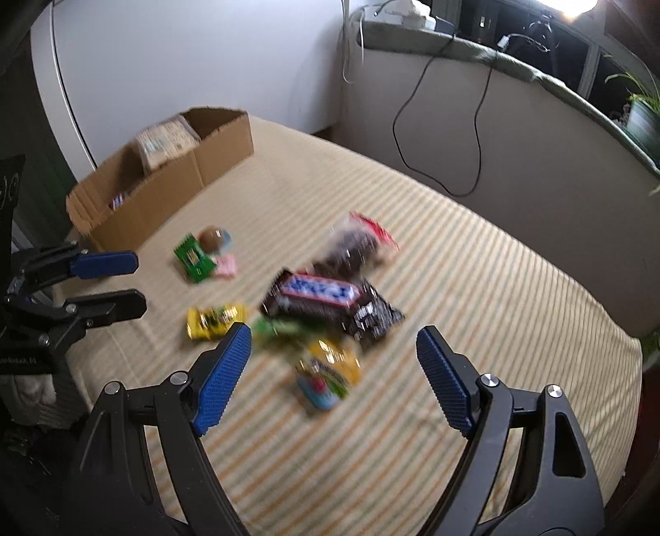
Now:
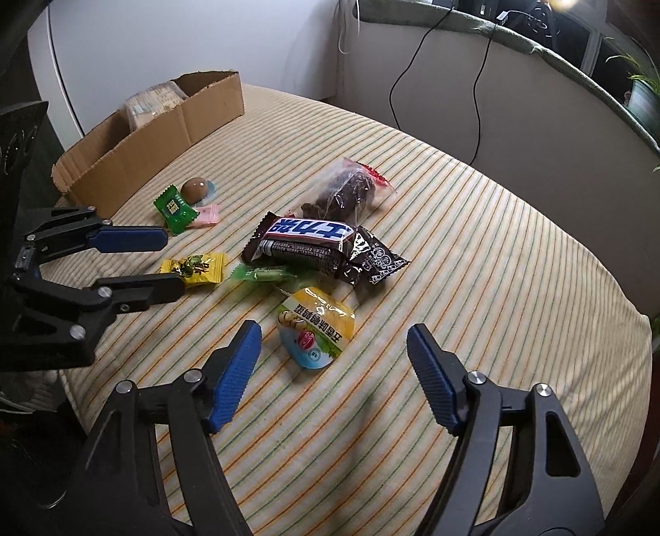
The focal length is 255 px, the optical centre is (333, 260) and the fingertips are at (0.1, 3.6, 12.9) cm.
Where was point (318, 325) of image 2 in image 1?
[329, 372]
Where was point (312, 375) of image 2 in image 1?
[325, 412]
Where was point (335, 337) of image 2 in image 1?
[342, 381]
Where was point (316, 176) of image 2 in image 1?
[324, 229]
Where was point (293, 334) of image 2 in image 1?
[308, 380]
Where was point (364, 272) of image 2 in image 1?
[368, 326]
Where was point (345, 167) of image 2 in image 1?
[351, 224]
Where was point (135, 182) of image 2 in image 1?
[151, 225]
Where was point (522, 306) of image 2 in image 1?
[507, 347]
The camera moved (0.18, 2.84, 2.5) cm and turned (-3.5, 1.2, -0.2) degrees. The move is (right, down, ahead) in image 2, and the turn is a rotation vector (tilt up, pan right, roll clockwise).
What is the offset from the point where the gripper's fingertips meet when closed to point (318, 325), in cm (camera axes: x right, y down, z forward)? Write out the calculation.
Match in image 1: (329, 372)
Lens distortion: too large to triangulate
Depth by eye ~ 12.7 cm
Right of the camera = (x - centre x) * depth / focal length = (318 - 333) * 12.7 / 255 = -0.7 cm
Down from the camera = (y - centre y) * depth / focal length = (325 - 260) * 12.7 / 255 = 3.2 cm
Offset = (right, down, depth) - fingertips = (-0.7, 3.2, 12.7) - (0.1, 3.6, 12.9) = (-0.8, -0.4, -0.2) cm
Is that point where the fingertips would close? yes
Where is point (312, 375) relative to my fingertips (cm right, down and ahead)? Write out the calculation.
Match in image 1: (325, 412)
Lens distortion: too large to triangulate
Depth by eye ~ 12.7 cm
Right of the camera ~ -1.1 cm
Down from the camera ~ 6.2 cm
Offset = (right, down, depth) - fingertips = (-1.1, 6.2, 12.7) - (0.1, 3.6, 12.9) = (-1.2, 2.6, -0.2) cm
Is that point where the fingertips would close? no
